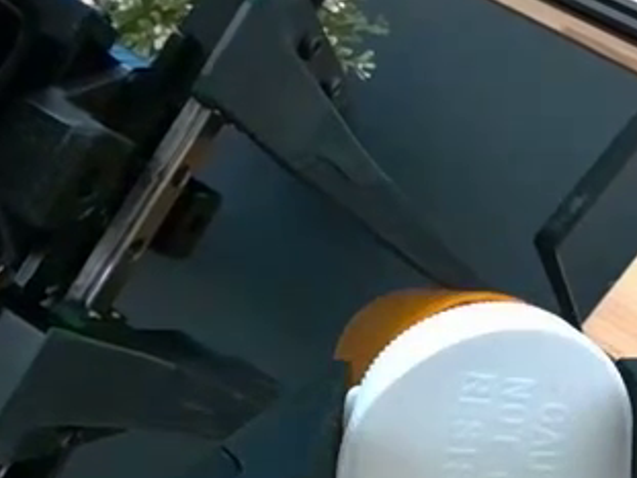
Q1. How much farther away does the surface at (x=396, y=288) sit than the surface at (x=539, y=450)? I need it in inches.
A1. 14.8 in

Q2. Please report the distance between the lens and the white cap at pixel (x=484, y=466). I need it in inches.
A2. 3.3 in

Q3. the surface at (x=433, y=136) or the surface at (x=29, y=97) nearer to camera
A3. The surface at (x=29, y=97)

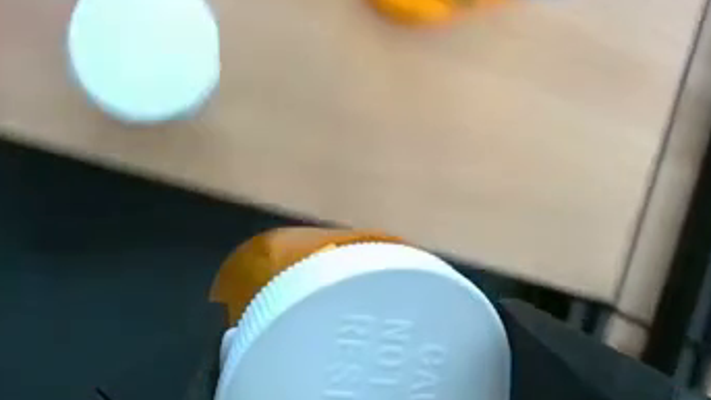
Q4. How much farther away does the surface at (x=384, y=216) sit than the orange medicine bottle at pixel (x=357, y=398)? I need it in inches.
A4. 4.4 in

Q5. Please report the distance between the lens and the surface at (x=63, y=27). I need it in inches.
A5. 6.7 in

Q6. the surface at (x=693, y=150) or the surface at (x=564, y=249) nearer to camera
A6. The surface at (x=564, y=249)

